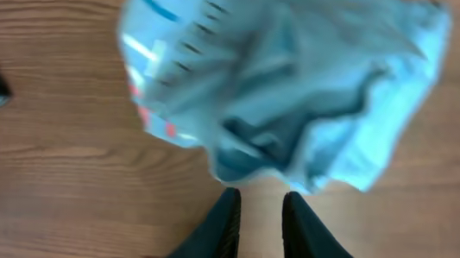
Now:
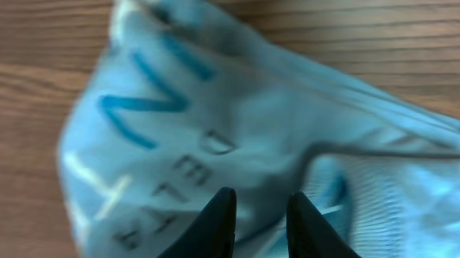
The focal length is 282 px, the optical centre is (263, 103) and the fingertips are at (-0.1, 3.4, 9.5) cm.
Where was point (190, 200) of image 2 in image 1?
[203, 53]
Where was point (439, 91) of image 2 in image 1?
out of view
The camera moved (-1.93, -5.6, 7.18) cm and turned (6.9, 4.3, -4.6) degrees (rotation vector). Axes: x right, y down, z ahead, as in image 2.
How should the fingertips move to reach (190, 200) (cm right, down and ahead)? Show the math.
In image 1: (203, 53)
Lens distortion: small
Without the rotation = (203, 53) rotated by (-6.9, -4.3, 4.6) degrees = (184, 81)
Shift in y = 81 - 200 = -119 px
Pixels from centre = 81 - 103 = -22 px
Depth = (focal length × move down - pixels from centre × move ahead) / shift = (282 × (-5.6) - (-22) × 7.18) / (-119) = (-1579.2 - (-157.96)) / (-119) = -1421.24 / (-119) = 11.9 cm
Right of the camera = (x - centre x) × depth / focal length = (190 - 263) × 11.9 / 282 = -3.1 cm
Down from the camera = (y - centre y) × depth / focal length = (200 - 103) × 11.9 / 282 = 4.1 cm
Offset = (right, down, depth) - fingertips = (-3.1, 4.1, 11.9) - (-0.1, 3.4, 9.5) = (-3.0, 0.7, 2.4) cm
Would the fingertips close on that exact spot? no
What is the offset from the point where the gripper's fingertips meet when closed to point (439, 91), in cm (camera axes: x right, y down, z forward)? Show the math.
In image 1: out of view, so can't triangulate
Depth by eye ≈ 14.9 cm
Right of the camera = (x - centre x) × depth / focal length = (439 - 263) × 14.9 / 282 = 9.3 cm
Down from the camera = (y - centre y) × depth / focal length = (91 - 103) × 14.9 / 282 = -0.6 cm
Offset = (right, down, depth) - fingertips = (9.3, -0.6, 14.9) - (-0.1, 3.4, 9.5) = (9.4, -4.0, 5.4) cm
Would the fingertips close on that exact spot? no
